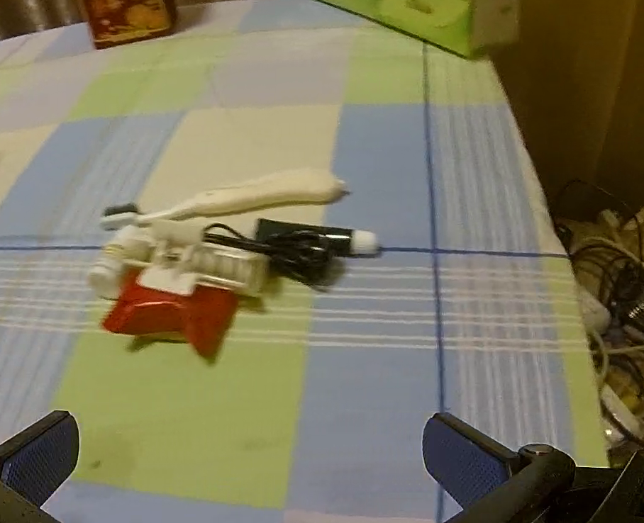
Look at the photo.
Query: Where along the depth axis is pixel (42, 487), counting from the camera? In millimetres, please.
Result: In this image, the depth of pixel (42, 487) is roughly 92 mm.
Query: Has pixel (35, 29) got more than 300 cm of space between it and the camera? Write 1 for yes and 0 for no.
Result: 0
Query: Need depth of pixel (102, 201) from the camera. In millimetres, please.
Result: Pixel (102, 201) lies at roughly 399 mm from the camera.
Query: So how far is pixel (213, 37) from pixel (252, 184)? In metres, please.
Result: The distance of pixel (213, 37) from pixel (252, 184) is about 0.306 m.
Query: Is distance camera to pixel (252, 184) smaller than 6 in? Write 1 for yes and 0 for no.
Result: 0
